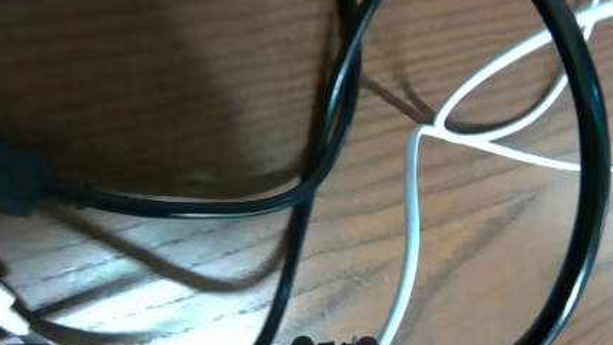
(1) Find out if point <210, 10> is farther than 30cm from the camera
Reply YES or NO.
Solution: NO
(2) Point <44, 5> — depth? Answer in a sentence.
Solution: In camera coordinates, point <44, 5> has a depth of 10.7cm.
(3) Estimate the real-world distance between point <210, 10> and point <525, 2>. Tell me briefly.
Solution: Straight-line distance, point <210, 10> to point <525, 2>: 11.2cm.
(4) I want the one farther from the camera, point <100, 103> or point <487, 145>. Answer in a sentence.
Solution: Of point <100, 103> and point <487, 145>, the camera is farther from point <487, 145>.
(5) Please compute the straight-line distance between point <395, 54> and point <487, 145>. Answer in a sentence.
Solution: The vector from point <395, 54> to point <487, 145> has a length of 5.4cm.
(6) Tell me how far into the scene point <395, 54> sits, measured from the camera. Answer in a sentence.
Solution: Point <395, 54> has a depth from the camera of 14.7cm.
(7) Give me the depth of point <525, 2>. Answer in a sentence.
Solution: Point <525, 2> lies at roughly 16.4cm from the camera.
(8) Could you estimate how far point <367, 179> is from the camera? Answer in a sentence.
Solution: Seen from the camera, point <367, 179> lies at a depth of 15.2cm.
